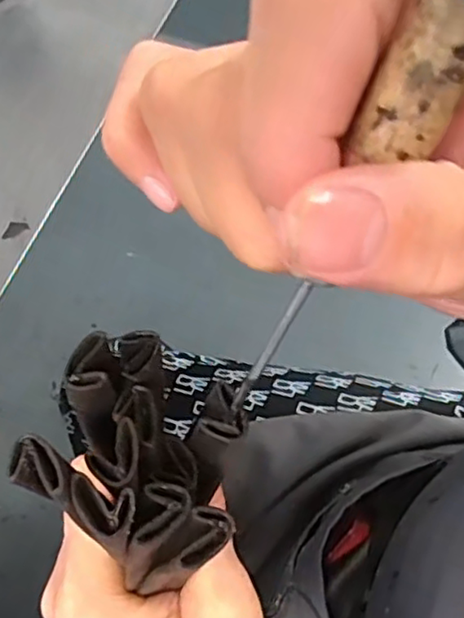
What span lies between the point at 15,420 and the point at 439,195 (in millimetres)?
1133

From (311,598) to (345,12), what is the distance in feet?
1.08

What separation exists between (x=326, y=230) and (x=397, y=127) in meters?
0.02

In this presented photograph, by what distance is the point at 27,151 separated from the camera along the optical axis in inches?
12.23

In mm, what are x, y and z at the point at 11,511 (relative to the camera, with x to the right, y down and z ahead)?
(-388, 356, 1095)

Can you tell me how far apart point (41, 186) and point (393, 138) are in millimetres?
228

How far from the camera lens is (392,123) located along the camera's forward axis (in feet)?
0.34

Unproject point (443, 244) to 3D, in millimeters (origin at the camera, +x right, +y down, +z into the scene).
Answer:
(32, -10, 102)

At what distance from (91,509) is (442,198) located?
0.09 metres

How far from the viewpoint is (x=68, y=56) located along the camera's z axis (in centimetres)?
33.7

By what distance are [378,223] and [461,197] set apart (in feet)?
0.05

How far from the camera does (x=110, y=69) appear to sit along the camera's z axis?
33.2cm

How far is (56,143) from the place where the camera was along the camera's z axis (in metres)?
0.32

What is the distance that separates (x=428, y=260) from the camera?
0.336 ft

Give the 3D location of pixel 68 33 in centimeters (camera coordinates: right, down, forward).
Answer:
(-8.7, -14.6, 34.4)

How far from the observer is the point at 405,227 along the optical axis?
0.330 ft

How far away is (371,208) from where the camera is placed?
99 mm

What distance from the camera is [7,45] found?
1.106 ft
